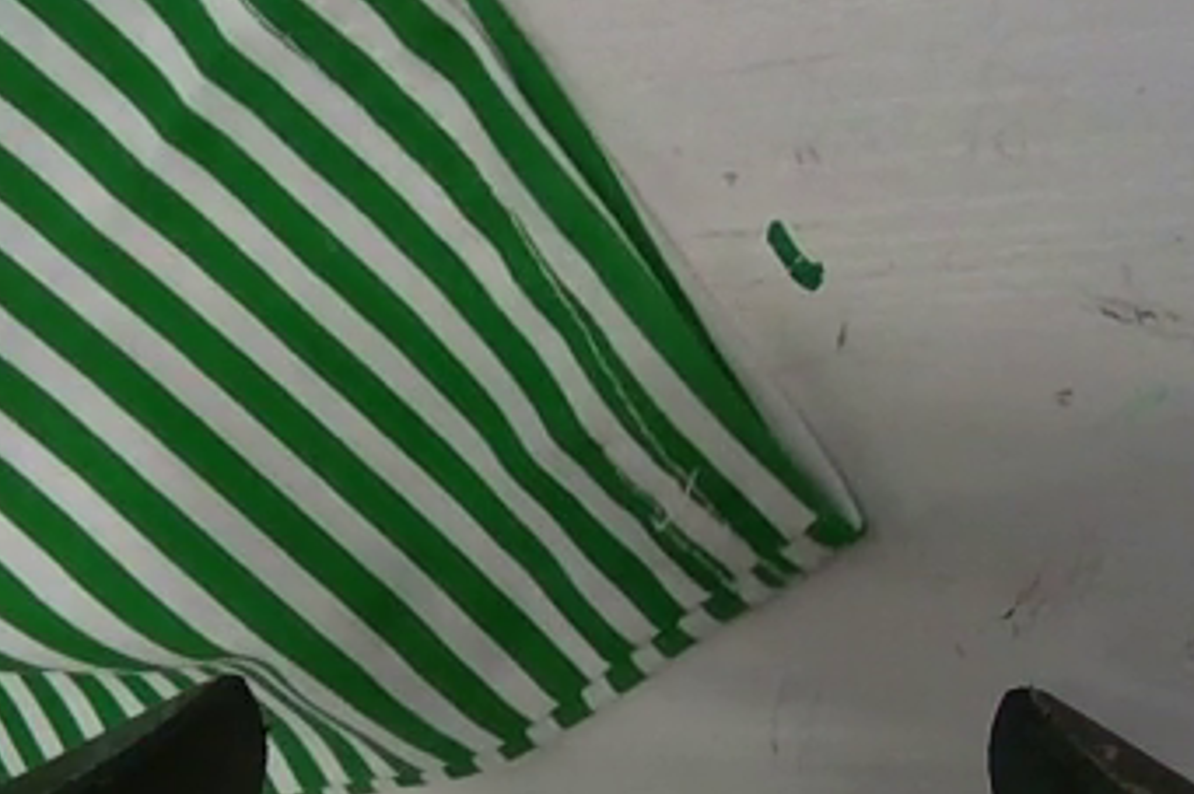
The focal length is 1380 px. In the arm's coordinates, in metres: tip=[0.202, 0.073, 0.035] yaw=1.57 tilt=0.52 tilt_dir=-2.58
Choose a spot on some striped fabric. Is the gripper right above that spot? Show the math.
Striped fabric: pixel (106, 285)
Spot straight below the gripper: (689, 620)
Offset right in the picture ≈ -0.077 m
Offset up in the picture ≈ 0.037 m
Picture right, in the arm's axes = (cos(yaw), sin(yaw)) = (cos(1.57), sin(1.57)) = (0.001, 1.000)
Picture up, in the arm's axes = (-sin(yaw), cos(yaw)) = (-1.000, 0.001)
Move = offset right * picture right + offset up * picture up = -0.077 * (0.001, 1.000) + 0.037 * (-1.000, 0.001) = (-0.037, -0.077) m
Goal = tip + move = (0.202, 0.073) + (-0.037, -0.077) = (0.165, -0.004) m
Length of the move = sqrt((-0.037)^2 + (-0.077)^2) = 0.085 m
Lined up (within 0.02 m)? 0.085 >= 0.02, so no
